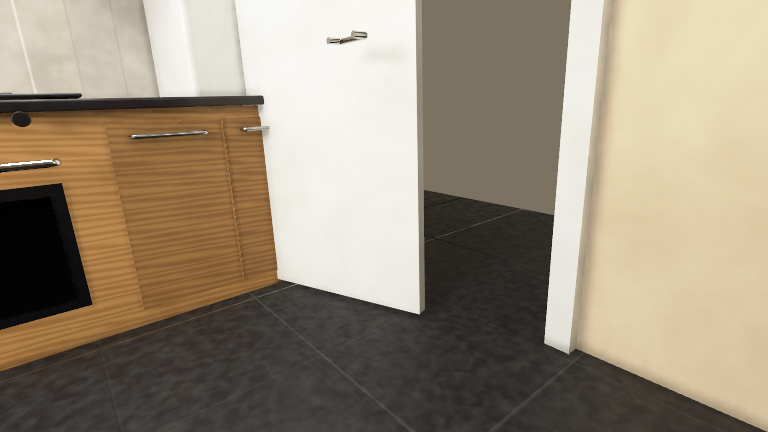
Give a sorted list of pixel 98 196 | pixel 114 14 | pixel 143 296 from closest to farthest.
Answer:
1. pixel 98 196
2. pixel 143 296
3. pixel 114 14

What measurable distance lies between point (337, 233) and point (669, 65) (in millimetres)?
1262

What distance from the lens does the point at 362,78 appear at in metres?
1.500

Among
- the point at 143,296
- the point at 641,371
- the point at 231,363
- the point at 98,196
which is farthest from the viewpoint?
the point at 143,296

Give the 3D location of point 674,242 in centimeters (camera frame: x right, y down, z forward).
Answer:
(80.1, 7.3, 111.8)

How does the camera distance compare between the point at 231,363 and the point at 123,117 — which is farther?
the point at 123,117

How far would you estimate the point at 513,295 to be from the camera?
1810mm

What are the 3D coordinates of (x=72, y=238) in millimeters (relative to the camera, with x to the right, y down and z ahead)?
(-1124, 81, 1463)

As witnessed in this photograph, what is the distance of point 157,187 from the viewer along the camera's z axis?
1.604m

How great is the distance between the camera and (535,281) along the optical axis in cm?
193.9

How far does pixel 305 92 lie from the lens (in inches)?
64.97

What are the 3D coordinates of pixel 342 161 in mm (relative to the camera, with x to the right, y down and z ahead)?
(-168, -221, 1642)

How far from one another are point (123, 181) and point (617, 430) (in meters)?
1.799

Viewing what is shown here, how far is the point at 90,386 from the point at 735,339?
189.5 cm

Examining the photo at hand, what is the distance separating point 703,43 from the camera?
987 millimetres

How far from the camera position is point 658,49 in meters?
1.059

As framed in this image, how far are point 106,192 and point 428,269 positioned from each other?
4.771ft

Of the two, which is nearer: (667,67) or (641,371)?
(667,67)

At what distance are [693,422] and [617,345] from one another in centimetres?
26.8

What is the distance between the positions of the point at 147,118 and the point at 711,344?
197.9cm

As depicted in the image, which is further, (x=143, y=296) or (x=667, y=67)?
(x=143, y=296)

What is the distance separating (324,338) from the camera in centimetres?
153.1

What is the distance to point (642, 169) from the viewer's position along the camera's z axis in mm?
1143
